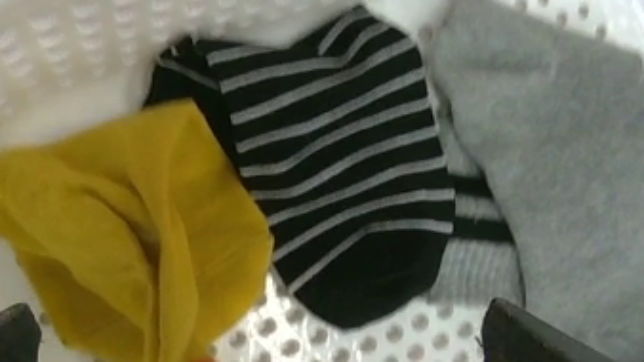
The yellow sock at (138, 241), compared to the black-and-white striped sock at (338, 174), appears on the left side in the image.
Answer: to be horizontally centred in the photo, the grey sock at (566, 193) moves left.
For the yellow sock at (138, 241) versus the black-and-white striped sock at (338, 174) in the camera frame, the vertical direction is down.
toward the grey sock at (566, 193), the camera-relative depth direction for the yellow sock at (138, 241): farther
